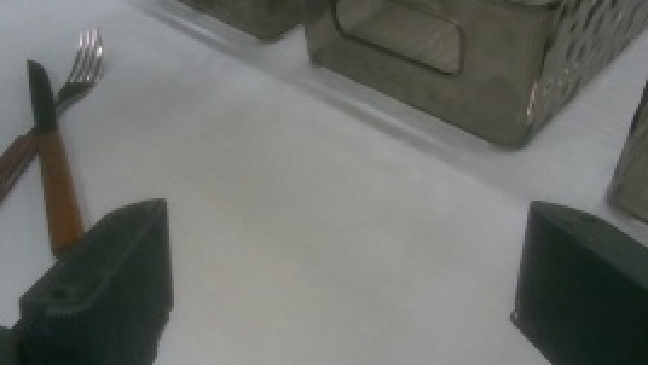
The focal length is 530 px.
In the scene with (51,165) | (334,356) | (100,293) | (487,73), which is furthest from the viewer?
(51,165)

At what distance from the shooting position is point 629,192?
8.65 inches

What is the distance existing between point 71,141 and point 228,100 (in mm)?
98

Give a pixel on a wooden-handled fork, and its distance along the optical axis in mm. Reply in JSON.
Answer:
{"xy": [13, 165], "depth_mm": 289}

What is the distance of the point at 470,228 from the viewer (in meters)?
0.233

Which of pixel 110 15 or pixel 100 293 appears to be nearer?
pixel 100 293

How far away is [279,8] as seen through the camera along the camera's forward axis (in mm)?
354

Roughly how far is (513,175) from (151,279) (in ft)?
0.675

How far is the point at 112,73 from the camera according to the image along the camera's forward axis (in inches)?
14.16

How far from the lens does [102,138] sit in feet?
1.012

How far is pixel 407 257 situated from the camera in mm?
225

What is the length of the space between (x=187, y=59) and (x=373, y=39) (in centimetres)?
14.3

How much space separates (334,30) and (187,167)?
0.375 ft

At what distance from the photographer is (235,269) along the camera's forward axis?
23.0 centimetres

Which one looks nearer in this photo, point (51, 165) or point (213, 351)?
point (213, 351)

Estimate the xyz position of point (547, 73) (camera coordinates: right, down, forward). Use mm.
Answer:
(99, -48, 239)

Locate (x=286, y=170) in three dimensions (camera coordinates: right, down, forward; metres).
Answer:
(-0.020, -0.006, 0.271)

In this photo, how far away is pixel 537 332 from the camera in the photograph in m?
0.097
